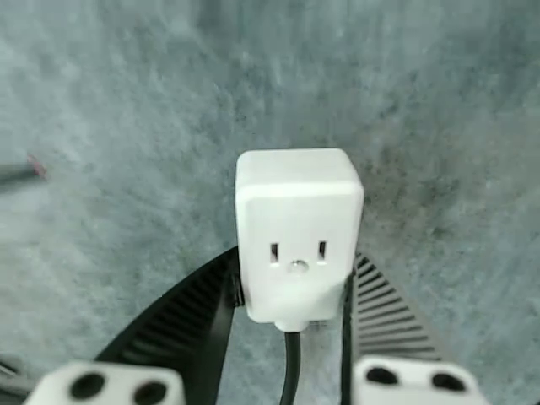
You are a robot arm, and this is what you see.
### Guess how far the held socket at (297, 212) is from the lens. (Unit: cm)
Roughly 9.3 centimeters from the viewpoint.

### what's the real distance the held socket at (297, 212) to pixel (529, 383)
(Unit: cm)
Around 14.4 centimeters, point to point.

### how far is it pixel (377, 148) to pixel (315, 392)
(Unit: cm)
Roughly 10.7 centimeters in a straight line.

